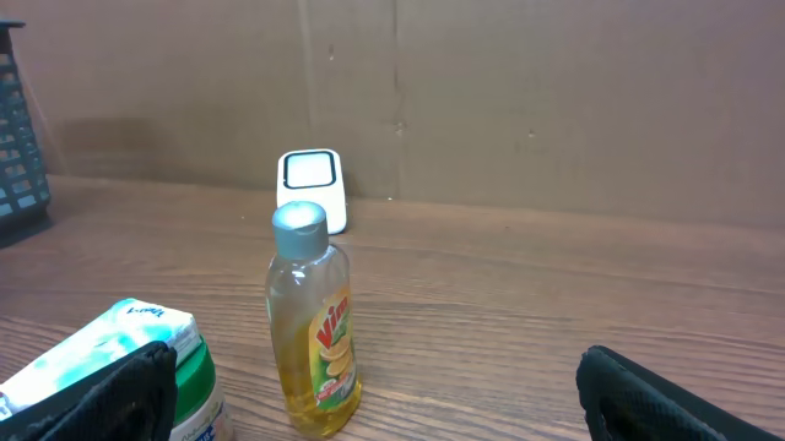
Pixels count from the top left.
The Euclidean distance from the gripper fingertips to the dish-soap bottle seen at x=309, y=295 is 14.6 centimetres.
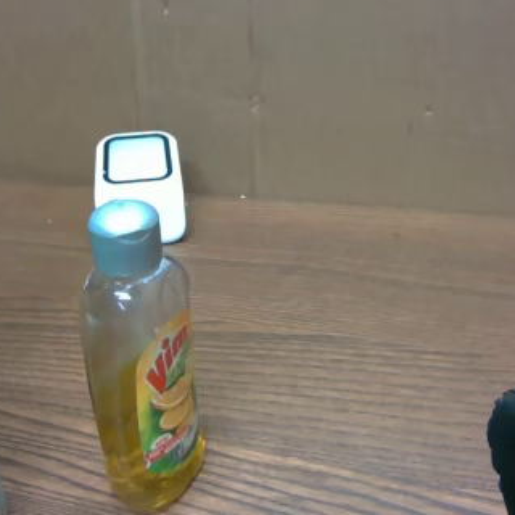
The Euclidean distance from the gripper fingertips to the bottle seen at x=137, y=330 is 14.8 centimetres.
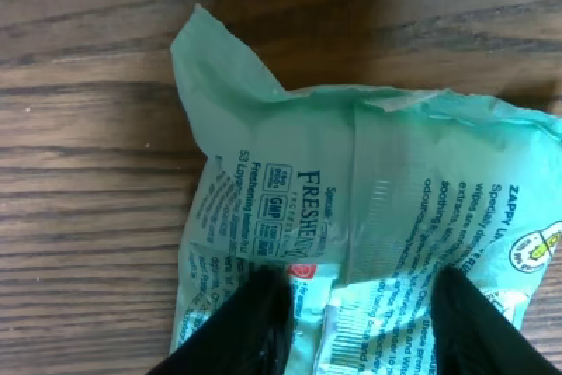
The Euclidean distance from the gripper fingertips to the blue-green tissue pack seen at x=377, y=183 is 3.0 centimetres.
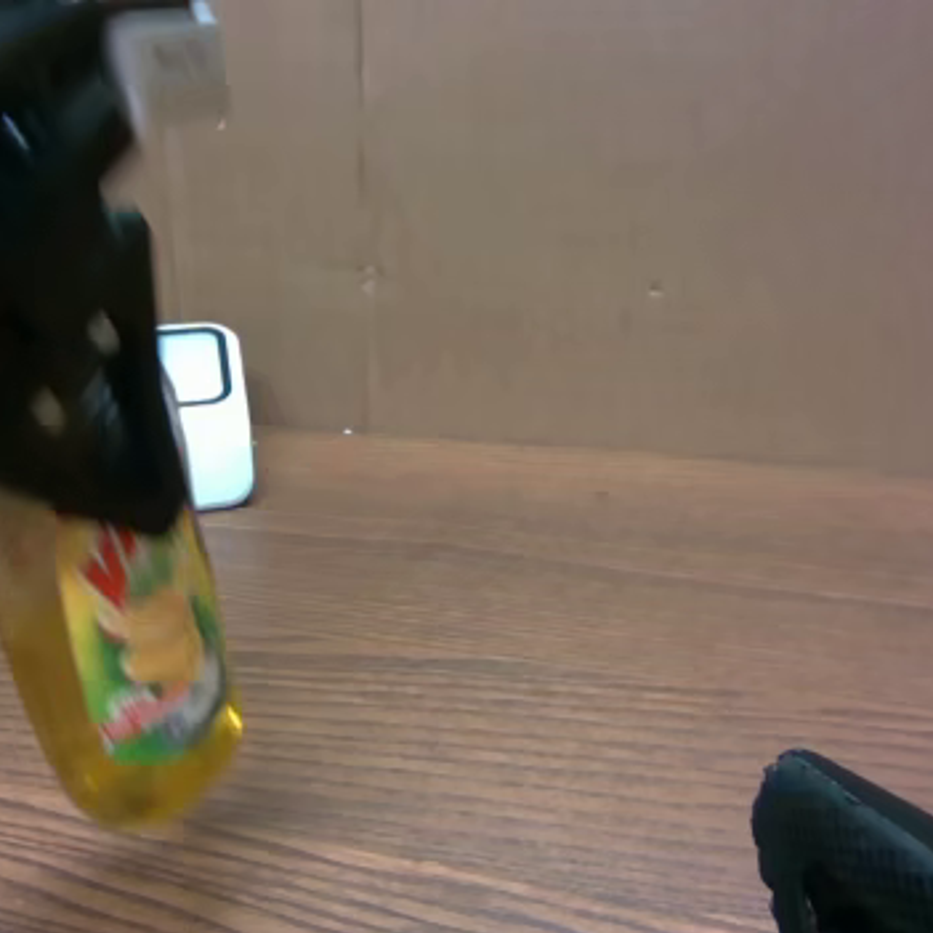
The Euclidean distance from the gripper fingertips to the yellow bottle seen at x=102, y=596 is 13.3 centimetres.
